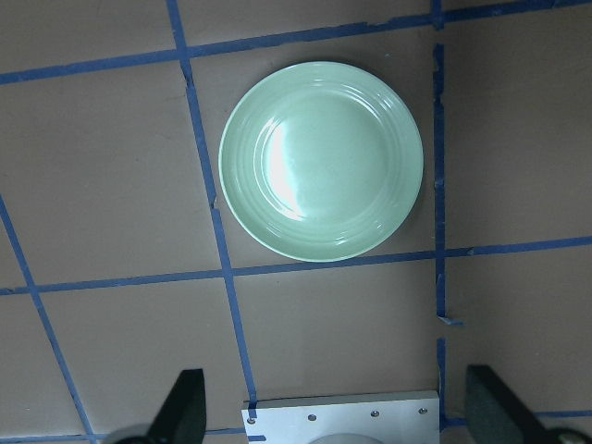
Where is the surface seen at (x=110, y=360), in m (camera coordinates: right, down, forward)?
(-0.243, 0.179, 0.548)

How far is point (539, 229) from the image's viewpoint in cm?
45.4

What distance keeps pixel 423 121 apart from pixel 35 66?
0.385 meters

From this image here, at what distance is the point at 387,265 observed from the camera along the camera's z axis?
18.86 inches

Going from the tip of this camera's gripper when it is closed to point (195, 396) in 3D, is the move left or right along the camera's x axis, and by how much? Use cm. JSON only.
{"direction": "left", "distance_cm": 4.5}

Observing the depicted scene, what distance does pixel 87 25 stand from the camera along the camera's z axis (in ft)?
1.322

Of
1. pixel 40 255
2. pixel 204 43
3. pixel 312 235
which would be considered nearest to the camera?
pixel 204 43

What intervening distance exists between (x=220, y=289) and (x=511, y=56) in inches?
15.22

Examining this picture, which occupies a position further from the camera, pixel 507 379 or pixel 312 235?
pixel 507 379

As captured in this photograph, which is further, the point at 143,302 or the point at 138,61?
the point at 143,302

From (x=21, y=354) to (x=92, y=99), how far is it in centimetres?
35.5

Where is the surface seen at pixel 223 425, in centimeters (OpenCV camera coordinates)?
(-10.4, 27.7, 57.9)

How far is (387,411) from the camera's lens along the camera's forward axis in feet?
1.756

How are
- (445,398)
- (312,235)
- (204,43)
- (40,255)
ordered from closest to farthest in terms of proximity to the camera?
(204,43), (312,235), (40,255), (445,398)

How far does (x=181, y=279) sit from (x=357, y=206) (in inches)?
8.71

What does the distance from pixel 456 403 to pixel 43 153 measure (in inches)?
22.33

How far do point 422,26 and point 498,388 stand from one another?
0.350m

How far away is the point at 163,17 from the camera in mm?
398

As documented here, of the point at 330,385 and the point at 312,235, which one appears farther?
the point at 330,385

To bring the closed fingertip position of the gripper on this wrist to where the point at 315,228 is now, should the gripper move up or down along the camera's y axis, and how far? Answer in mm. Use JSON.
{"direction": "up", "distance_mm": 51}

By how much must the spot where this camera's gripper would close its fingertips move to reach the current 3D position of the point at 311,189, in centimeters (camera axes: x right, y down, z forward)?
(0.0, -9.2, 28.7)

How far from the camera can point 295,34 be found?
397 millimetres

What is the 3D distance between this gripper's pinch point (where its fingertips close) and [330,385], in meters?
0.412

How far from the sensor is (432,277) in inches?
18.94

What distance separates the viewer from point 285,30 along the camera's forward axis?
39.6cm

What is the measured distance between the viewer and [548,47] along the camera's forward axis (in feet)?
1.279

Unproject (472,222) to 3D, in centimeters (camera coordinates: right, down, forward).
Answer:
(18.3, 0.1, 45.6)
